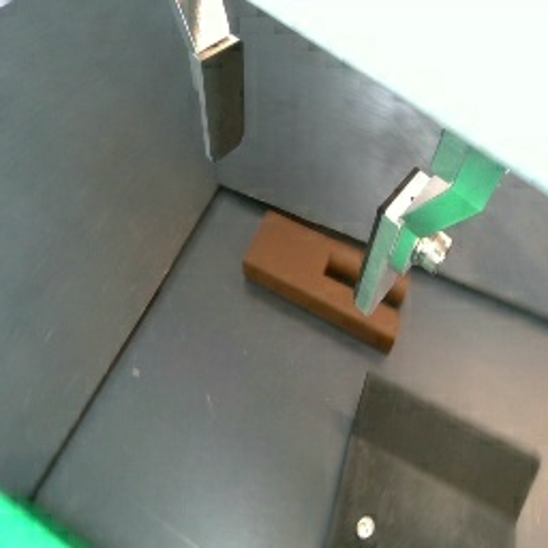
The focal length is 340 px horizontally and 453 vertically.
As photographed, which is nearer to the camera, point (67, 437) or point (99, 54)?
point (67, 437)

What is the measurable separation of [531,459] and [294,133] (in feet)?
0.960

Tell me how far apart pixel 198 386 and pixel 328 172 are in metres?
0.209

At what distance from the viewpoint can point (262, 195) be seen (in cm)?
38.1

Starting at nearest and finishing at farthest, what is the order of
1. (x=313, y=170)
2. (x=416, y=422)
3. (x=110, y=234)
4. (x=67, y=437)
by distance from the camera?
(x=416, y=422) → (x=67, y=437) → (x=110, y=234) → (x=313, y=170)

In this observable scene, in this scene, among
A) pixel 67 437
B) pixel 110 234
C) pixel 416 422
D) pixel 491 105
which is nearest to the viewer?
pixel 491 105

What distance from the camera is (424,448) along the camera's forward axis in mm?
247

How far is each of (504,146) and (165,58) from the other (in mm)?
375

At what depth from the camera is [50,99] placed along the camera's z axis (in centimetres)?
28.4

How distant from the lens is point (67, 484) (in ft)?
0.847

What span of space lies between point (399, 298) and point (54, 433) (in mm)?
305

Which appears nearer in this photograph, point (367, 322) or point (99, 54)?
point (367, 322)

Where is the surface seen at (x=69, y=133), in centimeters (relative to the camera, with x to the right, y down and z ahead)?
(-17.4, -9.4, 29.1)

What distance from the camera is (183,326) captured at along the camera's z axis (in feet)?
1.053

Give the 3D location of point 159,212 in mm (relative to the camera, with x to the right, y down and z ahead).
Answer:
(-110, -48, 342)

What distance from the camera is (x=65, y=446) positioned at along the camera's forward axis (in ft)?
0.890

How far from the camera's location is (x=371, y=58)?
71 millimetres

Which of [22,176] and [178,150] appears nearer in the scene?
[22,176]

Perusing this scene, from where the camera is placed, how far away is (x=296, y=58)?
14.13 inches

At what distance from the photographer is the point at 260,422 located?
0.277 metres

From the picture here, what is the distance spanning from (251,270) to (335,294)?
0.082 metres

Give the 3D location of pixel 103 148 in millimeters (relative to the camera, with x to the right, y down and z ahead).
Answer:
(-153, -89, 310)

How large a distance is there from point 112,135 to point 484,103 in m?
0.326
